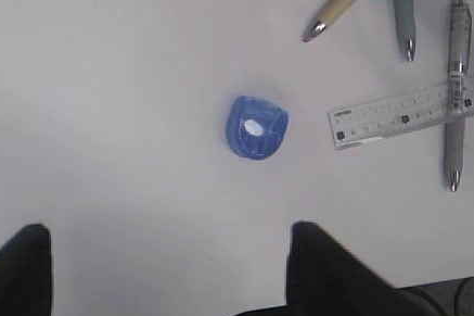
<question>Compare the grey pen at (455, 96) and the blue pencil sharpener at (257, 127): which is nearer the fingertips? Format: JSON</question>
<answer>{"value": "blue pencil sharpener"}</answer>
